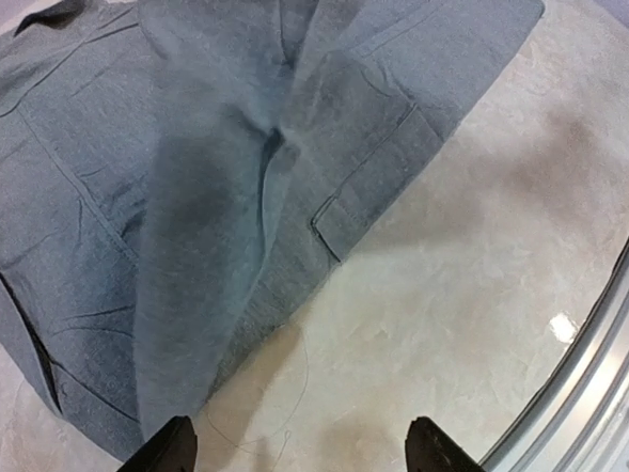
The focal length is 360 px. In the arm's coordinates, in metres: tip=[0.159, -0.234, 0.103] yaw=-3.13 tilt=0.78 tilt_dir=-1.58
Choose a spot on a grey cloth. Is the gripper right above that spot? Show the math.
Grey cloth: pixel (270, 123)
Spot straight below the gripper: (296, 408)
Gap right in the picture ≈ -0.018 m
Gap up in the picture ≈ 0.175 m
Picture right, in the arm's axes = (cos(yaw), sin(yaw)) = (cos(-3.13), sin(-3.13)) = (-1.000, -0.012)
Picture up, in the arm's axes = (-sin(yaw), cos(yaw)) = (0.012, -1.000)
Move = gap right × picture right + gap up × picture up = -0.018 × (-1.000, -0.012) + 0.175 × (0.012, -1.000) = (0.020, -0.175) m
Goal = tip + move = (0.159, -0.234) + (0.020, -0.175) = (0.179, -0.409) m
Distance to move = √(0.020² + (-0.175)²) = 0.176 m
Lined up (within 0.02 m)? 0.176 ≥ 0.02, so no
